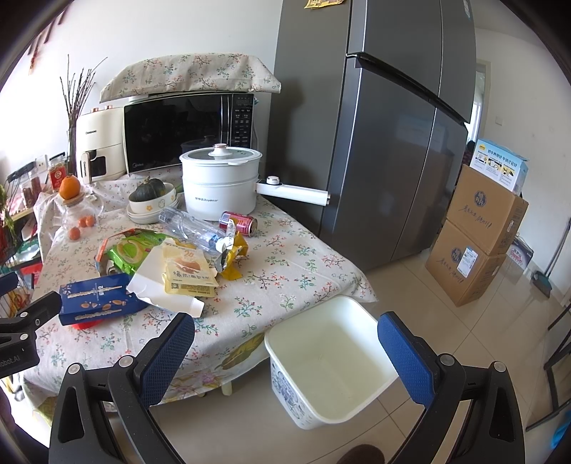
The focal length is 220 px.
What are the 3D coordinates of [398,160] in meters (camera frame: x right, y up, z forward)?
(0.371, 0.302, 0.623)

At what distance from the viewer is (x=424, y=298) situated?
842 millimetres

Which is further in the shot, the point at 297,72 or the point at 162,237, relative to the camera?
the point at 297,72

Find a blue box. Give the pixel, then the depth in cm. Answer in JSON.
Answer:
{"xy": [102, 302], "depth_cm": 26.5}

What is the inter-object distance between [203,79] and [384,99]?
21.51 inches

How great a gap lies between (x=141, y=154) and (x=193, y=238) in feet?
1.328

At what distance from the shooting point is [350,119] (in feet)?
1.610

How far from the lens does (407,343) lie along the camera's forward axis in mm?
75

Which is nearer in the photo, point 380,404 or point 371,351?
point 371,351

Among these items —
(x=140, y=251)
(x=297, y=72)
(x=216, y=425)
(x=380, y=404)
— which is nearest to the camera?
(x=140, y=251)

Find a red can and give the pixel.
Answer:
[239, 223]

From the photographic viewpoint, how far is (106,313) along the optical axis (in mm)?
265

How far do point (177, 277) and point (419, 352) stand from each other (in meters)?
0.345

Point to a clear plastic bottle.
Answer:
(189, 225)

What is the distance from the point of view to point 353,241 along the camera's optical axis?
0.745m

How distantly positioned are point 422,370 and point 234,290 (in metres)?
0.365

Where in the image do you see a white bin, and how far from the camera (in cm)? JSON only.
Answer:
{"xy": [328, 361], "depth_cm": 50.3}

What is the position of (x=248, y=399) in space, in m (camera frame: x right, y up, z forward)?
(-0.102, -0.393, 0.481)

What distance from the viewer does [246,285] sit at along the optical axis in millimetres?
408

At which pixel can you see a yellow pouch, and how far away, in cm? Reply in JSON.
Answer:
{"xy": [189, 275], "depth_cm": 35.4}

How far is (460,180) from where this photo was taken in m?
0.759

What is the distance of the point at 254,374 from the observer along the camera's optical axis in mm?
545
